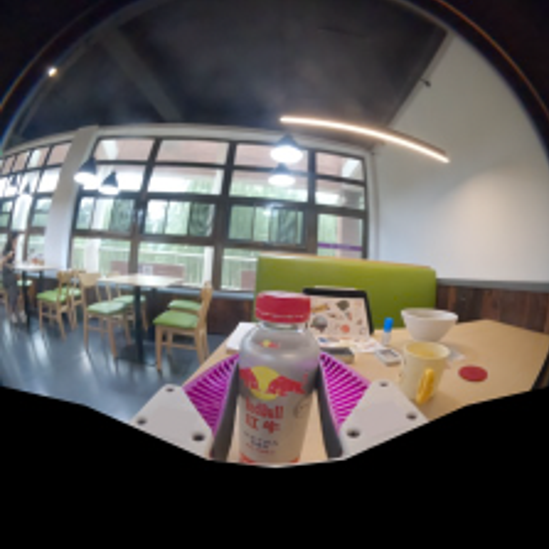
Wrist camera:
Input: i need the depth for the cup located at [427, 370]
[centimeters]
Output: 22.9 centimeters
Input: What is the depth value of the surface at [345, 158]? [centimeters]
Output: 315.8 centimeters
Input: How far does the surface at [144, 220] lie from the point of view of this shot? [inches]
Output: 105.7 inches
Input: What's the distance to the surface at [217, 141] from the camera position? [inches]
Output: 114.3 inches
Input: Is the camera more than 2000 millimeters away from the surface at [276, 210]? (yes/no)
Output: yes
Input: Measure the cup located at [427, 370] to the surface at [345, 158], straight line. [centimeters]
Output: 375.3 centimeters
